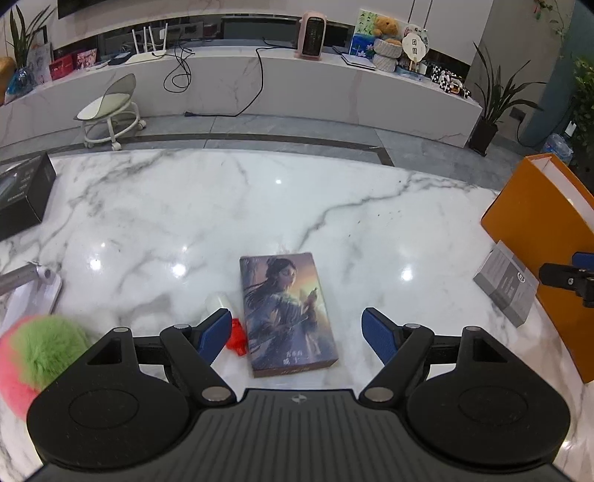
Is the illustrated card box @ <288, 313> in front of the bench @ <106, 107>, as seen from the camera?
Yes.
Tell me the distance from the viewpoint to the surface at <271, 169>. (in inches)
Close to 12.6 in.
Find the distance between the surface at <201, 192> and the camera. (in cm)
About 28.2 cm.
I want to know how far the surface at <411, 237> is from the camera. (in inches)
11.2 in or so.
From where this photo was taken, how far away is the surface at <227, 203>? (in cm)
Maybe 27.7 cm.
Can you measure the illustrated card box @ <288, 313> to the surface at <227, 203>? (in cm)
I'd say 14.5 cm.
